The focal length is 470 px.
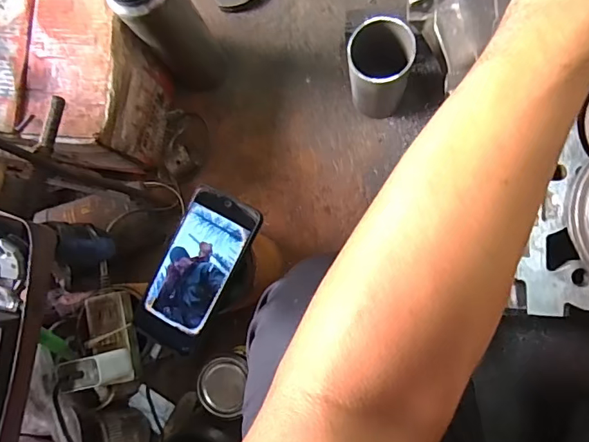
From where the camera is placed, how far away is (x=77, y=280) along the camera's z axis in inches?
25.42

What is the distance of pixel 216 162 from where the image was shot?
700mm

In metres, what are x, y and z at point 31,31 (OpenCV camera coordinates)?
(-0.321, -0.231, 0.579)

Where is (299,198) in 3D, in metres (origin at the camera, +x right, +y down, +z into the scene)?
(0.006, -0.033, 0.680)

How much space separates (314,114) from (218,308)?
338 millimetres

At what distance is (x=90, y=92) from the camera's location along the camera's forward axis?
0.57 metres

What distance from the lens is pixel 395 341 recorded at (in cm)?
18.9

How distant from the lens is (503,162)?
205mm

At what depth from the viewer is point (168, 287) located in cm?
48.1

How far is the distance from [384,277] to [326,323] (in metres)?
0.03

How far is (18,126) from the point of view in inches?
22.33

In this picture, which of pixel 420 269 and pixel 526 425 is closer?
pixel 420 269

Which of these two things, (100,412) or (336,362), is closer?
(336,362)

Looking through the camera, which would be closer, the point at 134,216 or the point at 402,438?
the point at 402,438

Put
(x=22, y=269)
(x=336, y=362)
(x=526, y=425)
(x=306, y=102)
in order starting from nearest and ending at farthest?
(x=336, y=362), (x=22, y=269), (x=526, y=425), (x=306, y=102)

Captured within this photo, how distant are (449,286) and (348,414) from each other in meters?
0.07

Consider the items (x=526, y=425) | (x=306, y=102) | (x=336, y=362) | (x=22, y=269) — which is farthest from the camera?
(x=306, y=102)

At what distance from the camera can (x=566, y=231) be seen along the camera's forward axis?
0.36 meters

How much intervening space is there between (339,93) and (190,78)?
220mm

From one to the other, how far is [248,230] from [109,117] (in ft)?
0.80

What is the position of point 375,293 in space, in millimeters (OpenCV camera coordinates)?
(34, 30, 193)

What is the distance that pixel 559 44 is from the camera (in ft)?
0.68

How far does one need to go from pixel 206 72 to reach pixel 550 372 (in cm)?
62.1
